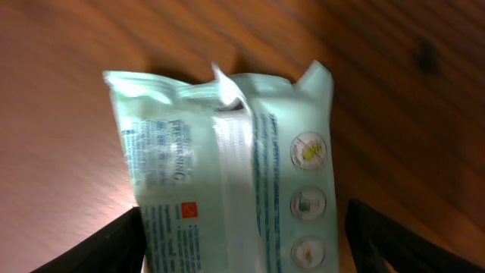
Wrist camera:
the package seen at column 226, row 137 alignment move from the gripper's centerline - left by 0.2 inches, up by 1.4 inches
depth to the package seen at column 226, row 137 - 3.3 inches
